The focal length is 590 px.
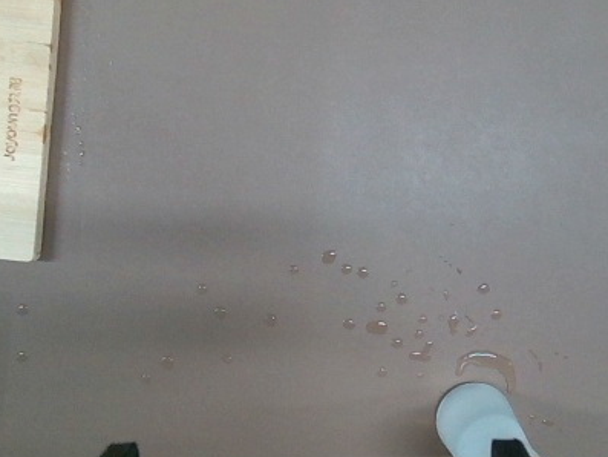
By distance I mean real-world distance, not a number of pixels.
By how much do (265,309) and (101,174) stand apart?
19.0 centimetres

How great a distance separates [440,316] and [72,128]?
373mm

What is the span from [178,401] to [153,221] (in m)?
0.166

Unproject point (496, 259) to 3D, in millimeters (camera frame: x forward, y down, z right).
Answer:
(537, 29, 179)

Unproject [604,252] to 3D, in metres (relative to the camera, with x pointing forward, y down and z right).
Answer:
(0.533, 0.022, 0.282)

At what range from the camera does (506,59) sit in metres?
0.526

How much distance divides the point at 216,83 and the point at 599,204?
0.369 meters

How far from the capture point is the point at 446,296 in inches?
21.30

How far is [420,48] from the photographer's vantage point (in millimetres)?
529

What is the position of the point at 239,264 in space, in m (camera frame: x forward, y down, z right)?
(0.547, 0.033, -0.057)

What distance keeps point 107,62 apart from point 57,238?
164 millimetres

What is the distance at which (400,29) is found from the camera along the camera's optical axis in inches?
20.83

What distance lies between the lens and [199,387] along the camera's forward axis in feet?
1.821

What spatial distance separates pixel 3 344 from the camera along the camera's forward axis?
56.0 cm

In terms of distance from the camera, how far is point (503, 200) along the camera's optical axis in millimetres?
534

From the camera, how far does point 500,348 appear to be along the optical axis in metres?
0.542

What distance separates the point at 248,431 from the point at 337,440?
0.083 meters

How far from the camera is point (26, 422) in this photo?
1.849 feet
